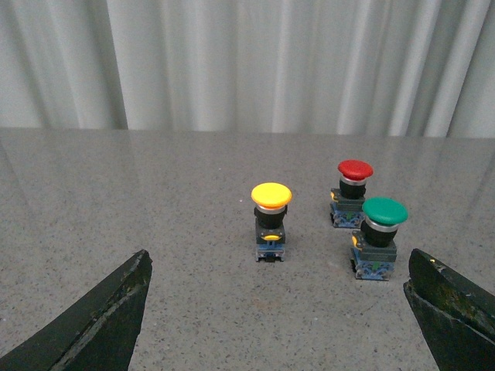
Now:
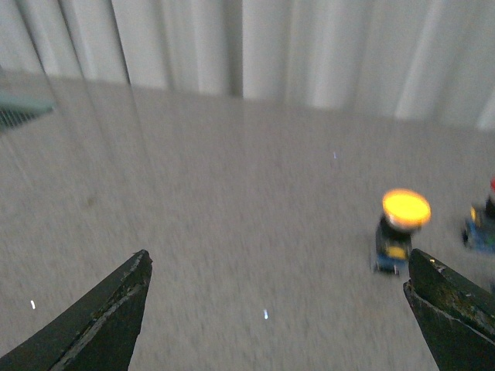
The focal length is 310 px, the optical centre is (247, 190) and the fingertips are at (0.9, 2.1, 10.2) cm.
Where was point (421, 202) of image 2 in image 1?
[284, 188]
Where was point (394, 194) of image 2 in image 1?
[260, 185]
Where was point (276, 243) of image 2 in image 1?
[164, 255]
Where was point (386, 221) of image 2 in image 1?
[257, 211]
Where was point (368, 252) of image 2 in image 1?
[253, 246]
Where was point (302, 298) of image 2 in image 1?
[193, 301]
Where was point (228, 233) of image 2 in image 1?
[113, 257]
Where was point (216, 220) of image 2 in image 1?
[100, 247]
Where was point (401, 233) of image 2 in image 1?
[272, 220]
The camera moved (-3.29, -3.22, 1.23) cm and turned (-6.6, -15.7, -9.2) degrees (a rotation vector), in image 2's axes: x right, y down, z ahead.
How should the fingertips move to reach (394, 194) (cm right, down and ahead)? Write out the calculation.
Same point in image 1: (260, 185)
Lens distortion: small
Corrected for the turn = (260, 185) rotated by (6.6, 15.7, 9.2) degrees = (352, 157)
Disparity in x = 352 - 394 = -42 px
Pixels from centre = 352 - 247 = 105 px
Depth = (focal length * move right - pixels from centre * move ahead) / disparity = (310 * (-3.29) - 105 * 1.23) / (-42) = (-1019.9 - 129.15) / (-42) = -1149.05 / (-42) = 27.4 cm
Right of the camera = (x - centre x) * depth / focal length = (394 - 247) * 27.4 / 310 = 13.0 cm
Down from the camera = (y - centre y) * depth / focal length = (194 - 190) * 27.4 / 310 = 0.4 cm
Offset = (right, down, depth) - fingertips = (13.0, 0.4, 27.4) - (0.9, 2.1, 10.2) = (12.1, -1.7, 17.2) cm
Between the fingers? no
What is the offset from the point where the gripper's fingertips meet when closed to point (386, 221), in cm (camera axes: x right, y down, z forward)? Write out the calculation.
Same point in image 1: (257, 211)
Lens distortion: small
Corrected for the turn = (257, 211) rotated by (6.6, 15.7, 9.2) degrees = (344, 184)
Disparity in x = 344 - 386 = -42 px
Pixels from centre = 344 - 247 = 97 px
Depth = (focal length * move right - pixels from centre * move ahead) / disparity = (310 * (-3.29) - 97 * 1.23) / (-42) = (-1019.9 - 119.31) / (-42) = -1139.21 / (-42) = 27.1 cm
Right of the camera: about 12.3 cm
Down from the camera: about 2.8 cm
Offset = (right, down, depth) - fingertips = (12.3, 2.8, 27.1) - (0.9, 2.1, 10.2) = (11.4, 0.7, 16.9) cm
Between the fingers? no
